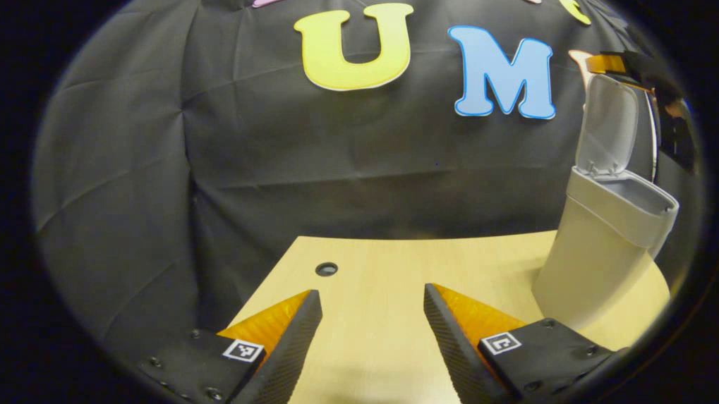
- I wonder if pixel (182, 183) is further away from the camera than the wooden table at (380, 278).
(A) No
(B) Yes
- (B) Yes
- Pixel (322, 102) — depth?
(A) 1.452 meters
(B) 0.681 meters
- (B) 0.681 meters
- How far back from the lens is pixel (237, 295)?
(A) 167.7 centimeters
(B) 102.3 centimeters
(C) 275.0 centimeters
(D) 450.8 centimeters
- (B) 102.3 centimeters
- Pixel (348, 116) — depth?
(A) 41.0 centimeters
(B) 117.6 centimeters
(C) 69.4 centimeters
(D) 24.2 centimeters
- (C) 69.4 centimeters
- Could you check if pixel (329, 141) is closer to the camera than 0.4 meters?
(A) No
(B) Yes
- (A) No
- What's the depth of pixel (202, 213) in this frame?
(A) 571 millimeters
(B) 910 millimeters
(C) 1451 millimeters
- (B) 910 millimeters
